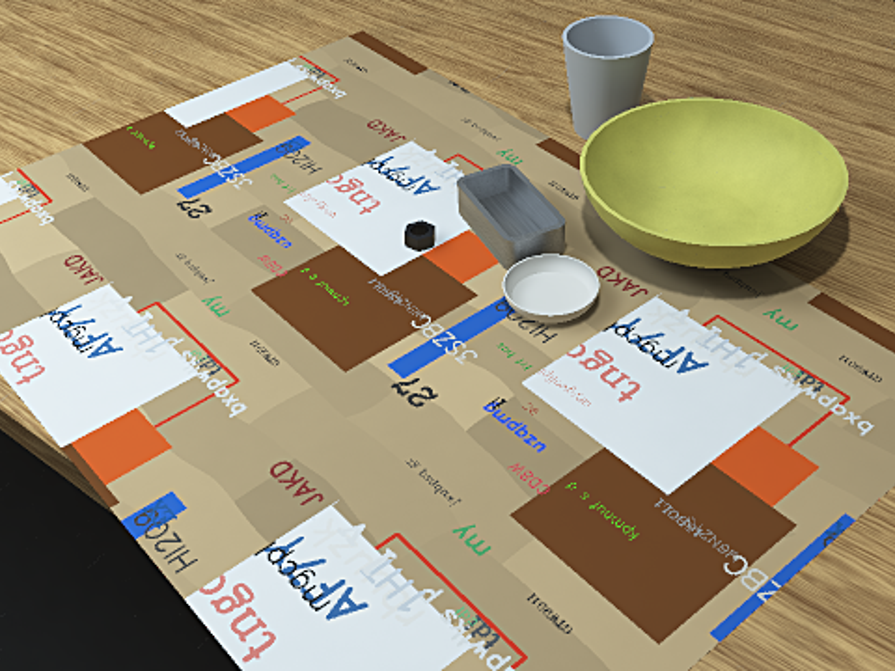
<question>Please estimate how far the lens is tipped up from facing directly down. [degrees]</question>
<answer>~48 degrees</answer>
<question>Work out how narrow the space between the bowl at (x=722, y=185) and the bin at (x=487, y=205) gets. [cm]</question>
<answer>~2 centimetres</answer>
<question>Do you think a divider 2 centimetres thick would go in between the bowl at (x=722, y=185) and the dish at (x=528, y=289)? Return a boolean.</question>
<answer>true</answer>
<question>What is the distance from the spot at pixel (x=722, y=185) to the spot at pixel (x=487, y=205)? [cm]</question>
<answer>~17 centimetres</answer>
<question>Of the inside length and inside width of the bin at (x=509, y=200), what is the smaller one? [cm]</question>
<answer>~4 centimetres</answer>
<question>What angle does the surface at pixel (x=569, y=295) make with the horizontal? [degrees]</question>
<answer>~0 degrees</answer>
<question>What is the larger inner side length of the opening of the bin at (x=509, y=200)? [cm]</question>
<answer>~7 centimetres</answer>
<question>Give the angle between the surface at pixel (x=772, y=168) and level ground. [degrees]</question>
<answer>~41 degrees</answer>
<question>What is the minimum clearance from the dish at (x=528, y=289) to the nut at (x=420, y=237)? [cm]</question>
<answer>~6 centimetres</answer>
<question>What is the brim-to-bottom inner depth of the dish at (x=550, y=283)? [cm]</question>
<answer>~1 centimetre</answer>
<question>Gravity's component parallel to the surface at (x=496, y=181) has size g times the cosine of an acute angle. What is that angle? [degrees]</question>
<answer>~1 degree</answer>
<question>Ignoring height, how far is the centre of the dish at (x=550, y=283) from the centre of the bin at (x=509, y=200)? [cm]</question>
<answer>~8 centimetres</answer>
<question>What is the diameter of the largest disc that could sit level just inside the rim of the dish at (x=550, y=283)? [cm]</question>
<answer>~6 centimetres</answer>
